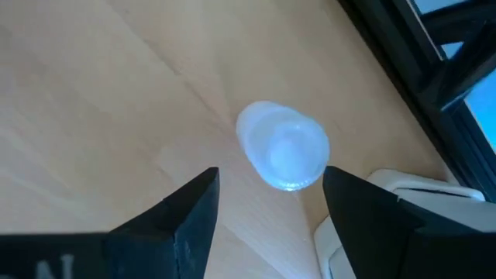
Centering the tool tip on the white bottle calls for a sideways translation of 0.004 metres to the right.
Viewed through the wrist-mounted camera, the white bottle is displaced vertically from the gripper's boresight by 0.020 metres up.
